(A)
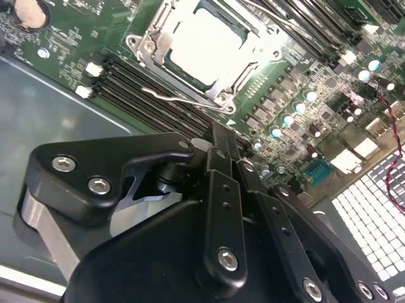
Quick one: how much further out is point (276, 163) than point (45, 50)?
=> 5.7 centimetres
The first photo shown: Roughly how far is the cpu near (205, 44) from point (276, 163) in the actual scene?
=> 13.3 centimetres
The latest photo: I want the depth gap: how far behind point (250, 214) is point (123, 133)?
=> 12.3 centimetres
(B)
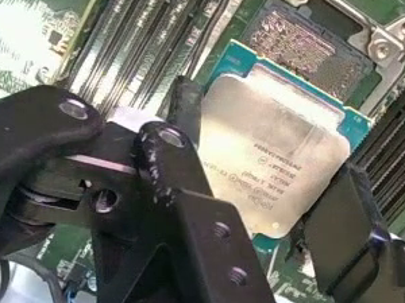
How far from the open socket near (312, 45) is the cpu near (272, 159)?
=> 8.5 centimetres
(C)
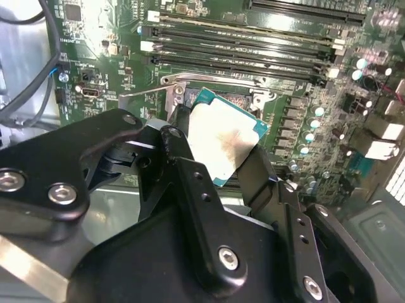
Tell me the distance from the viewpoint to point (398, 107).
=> 21.7 centimetres
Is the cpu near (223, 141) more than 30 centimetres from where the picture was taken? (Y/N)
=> N
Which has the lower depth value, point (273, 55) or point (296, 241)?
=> point (296, 241)
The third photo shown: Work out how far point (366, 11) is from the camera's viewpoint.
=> 19.5 centimetres
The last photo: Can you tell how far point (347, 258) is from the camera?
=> 9.3 centimetres
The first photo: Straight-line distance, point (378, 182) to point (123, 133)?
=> 21.5 centimetres
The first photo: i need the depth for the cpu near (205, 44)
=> 18.4 centimetres
